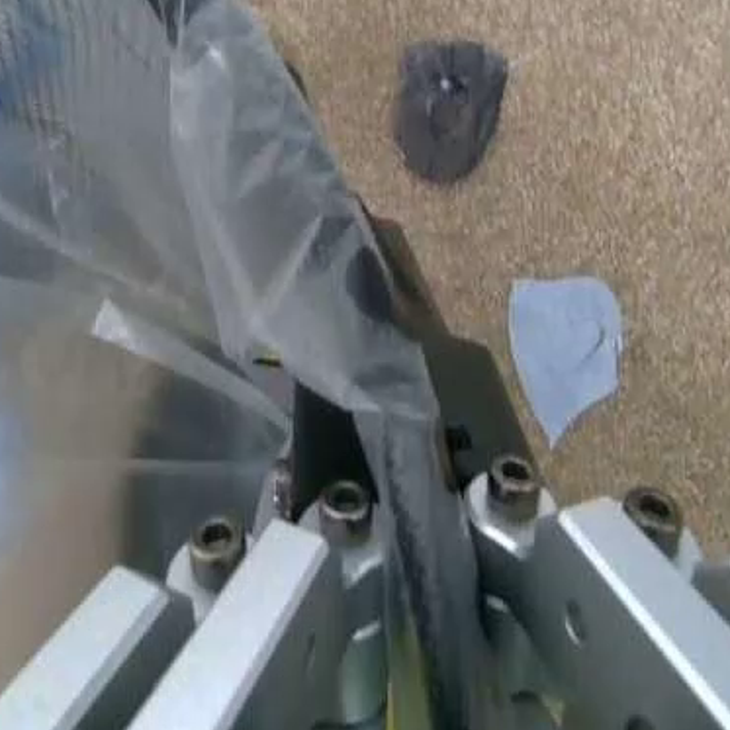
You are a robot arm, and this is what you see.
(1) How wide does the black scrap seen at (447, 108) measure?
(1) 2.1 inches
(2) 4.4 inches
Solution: (1) 2.1 inches
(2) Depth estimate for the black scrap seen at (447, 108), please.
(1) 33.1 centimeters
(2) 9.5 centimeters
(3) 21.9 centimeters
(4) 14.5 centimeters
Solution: (1) 33.1 centimeters
